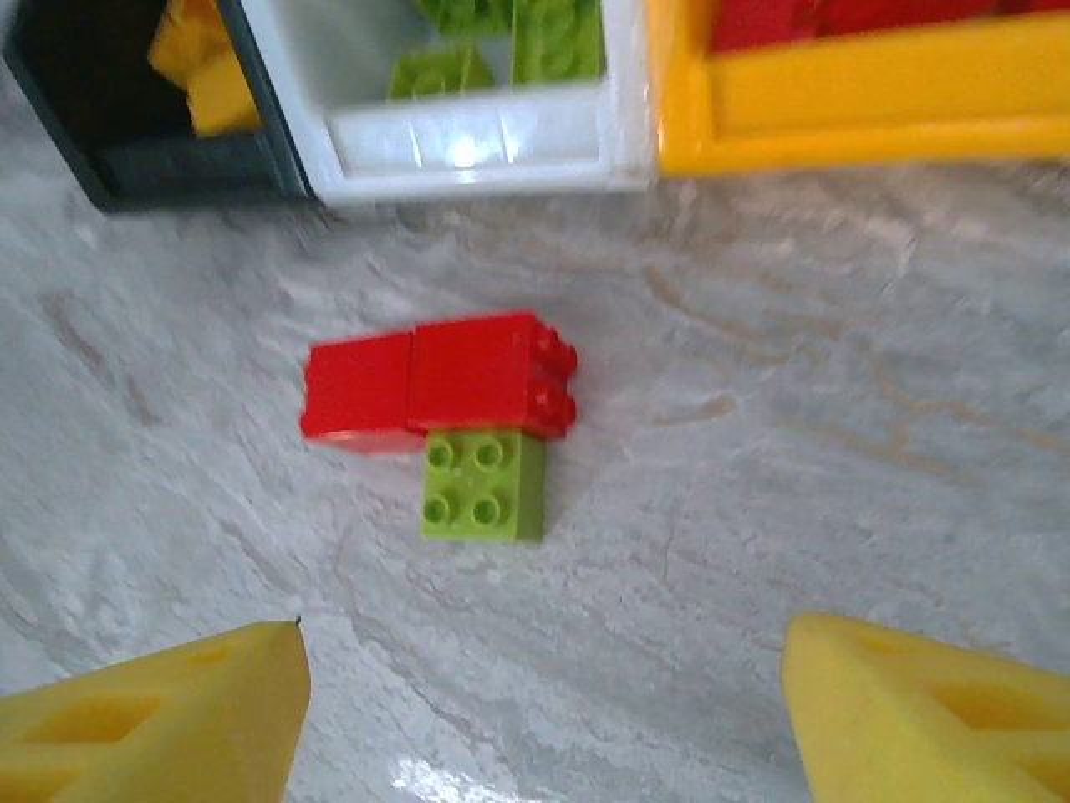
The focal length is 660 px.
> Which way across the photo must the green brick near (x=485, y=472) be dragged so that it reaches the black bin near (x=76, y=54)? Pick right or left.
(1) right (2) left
(2) left
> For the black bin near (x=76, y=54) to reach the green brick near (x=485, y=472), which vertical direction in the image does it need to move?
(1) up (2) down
(2) down
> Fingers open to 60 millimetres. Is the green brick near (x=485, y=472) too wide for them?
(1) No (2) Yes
(1) No
